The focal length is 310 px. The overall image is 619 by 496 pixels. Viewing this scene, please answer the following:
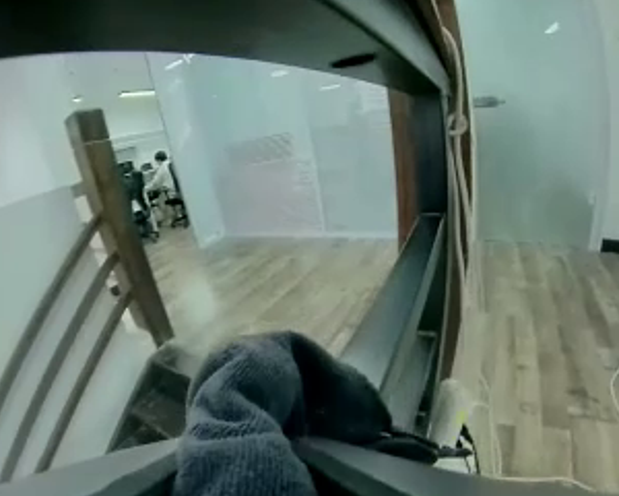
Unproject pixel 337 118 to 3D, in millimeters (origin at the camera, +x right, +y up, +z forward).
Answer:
(237, 1010, 2439)

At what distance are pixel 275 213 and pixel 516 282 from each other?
202.5 cm

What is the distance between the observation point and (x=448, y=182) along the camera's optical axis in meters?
0.381

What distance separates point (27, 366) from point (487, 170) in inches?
116.08

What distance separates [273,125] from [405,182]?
2311 mm

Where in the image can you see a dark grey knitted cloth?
[246, 455]

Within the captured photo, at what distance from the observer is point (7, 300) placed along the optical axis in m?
0.864

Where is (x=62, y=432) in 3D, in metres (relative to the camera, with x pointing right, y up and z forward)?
(-1.105, -0.843, 0.990)

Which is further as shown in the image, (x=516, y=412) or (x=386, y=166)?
(x=386, y=166)

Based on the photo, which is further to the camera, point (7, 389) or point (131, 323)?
point (131, 323)

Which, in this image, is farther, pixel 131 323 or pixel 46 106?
pixel 46 106

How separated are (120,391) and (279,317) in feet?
3.054

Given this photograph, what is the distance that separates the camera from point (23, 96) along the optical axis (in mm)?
1653

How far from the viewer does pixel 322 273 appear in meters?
2.126

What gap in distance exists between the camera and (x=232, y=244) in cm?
305.1

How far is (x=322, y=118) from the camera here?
2.475 m

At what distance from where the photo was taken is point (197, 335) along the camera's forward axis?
154.3 cm

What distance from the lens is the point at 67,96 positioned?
174.9 centimetres
